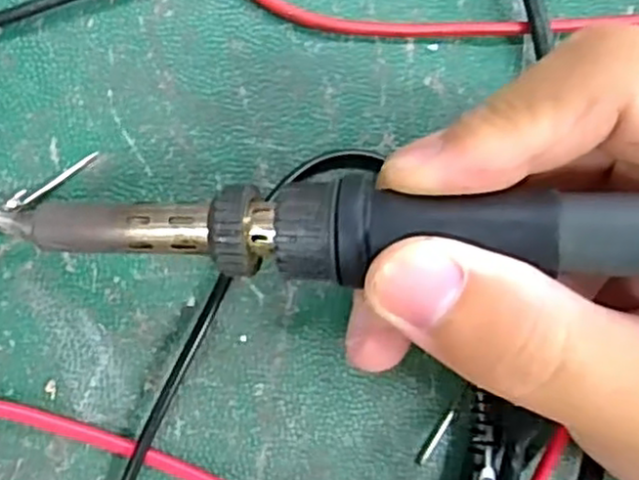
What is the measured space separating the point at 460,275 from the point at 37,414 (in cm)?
11.1

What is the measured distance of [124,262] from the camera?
18.1 cm

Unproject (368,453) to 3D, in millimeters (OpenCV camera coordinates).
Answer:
(12, 58, 201)

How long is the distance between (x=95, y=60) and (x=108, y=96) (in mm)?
10

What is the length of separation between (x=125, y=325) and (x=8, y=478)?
47 millimetres

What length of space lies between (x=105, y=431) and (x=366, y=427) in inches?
2.79

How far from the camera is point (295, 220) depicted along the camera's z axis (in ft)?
0.463

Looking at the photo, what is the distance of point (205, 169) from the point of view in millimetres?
188

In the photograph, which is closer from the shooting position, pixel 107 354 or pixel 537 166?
pixel 537 166

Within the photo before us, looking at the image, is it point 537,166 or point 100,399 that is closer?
point 537,166

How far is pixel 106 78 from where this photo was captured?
0.180m

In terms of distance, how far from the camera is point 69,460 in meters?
0.176

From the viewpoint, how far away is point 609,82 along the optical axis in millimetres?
127

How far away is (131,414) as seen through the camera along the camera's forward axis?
0.180 m

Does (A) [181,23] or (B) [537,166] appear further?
(A) [181,23]

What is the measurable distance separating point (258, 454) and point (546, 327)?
0.093 metres

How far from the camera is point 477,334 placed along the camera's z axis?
13.0 cm

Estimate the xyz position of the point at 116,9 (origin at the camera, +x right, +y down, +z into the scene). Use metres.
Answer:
(-0.054, -0.062, 0.182)

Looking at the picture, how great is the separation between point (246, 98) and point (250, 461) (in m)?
0.097

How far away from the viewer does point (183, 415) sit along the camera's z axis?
0.185 metres

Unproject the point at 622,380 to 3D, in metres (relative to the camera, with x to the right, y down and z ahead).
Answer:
(0.051, 0.024, 0.133)
